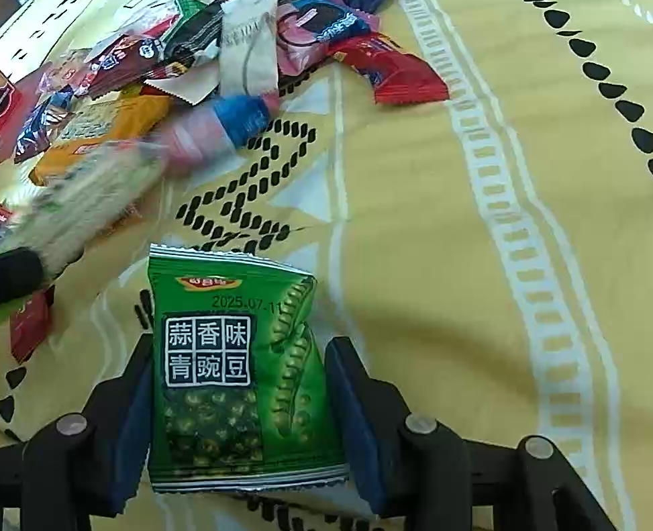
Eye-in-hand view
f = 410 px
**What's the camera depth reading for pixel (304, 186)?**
185 mm

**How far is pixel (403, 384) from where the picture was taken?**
119 mm

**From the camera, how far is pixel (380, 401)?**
90 mm

